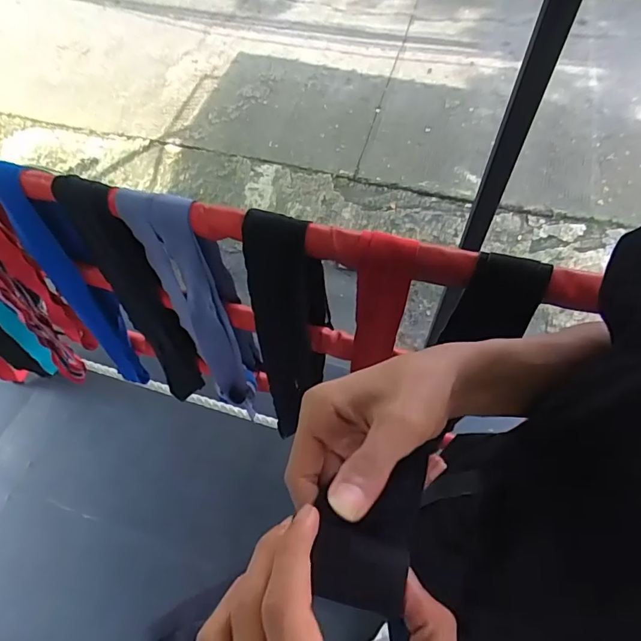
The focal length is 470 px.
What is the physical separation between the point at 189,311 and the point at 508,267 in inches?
19.14

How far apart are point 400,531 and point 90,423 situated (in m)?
1.329

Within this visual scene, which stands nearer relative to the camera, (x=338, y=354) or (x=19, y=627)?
(x=338, y=354)

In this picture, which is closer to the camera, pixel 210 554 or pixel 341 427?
pixel 341 427

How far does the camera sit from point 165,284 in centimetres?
74.2

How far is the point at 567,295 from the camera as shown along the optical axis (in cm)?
44.7

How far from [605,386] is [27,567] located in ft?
5.343

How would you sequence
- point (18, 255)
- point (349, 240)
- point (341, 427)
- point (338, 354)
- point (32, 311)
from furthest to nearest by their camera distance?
point (32, 311) > point (18, 255) > point (338, 354) > point (349, 240) > point (341, 427)

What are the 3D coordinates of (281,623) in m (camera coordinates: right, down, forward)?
(-0.014, 0.106, 0.163)

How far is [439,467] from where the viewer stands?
10.11 inches

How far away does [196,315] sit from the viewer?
0.748m

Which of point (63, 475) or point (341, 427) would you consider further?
point (63, 475)

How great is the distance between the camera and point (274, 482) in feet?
4.307

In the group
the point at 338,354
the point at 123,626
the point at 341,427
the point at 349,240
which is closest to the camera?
the point at 341,427

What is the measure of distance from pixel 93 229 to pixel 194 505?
2.932ft

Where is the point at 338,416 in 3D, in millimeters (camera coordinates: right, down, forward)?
(10, 52, 254)

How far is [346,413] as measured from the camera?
0.256 metres

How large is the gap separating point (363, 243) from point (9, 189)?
1.775 feet

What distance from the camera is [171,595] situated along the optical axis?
1.243 m

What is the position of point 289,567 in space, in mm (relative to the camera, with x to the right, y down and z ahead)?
(-12, 93, 176)

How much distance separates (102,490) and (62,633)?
36.3cm

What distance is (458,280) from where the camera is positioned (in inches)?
19.76

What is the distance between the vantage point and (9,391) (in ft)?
5.576
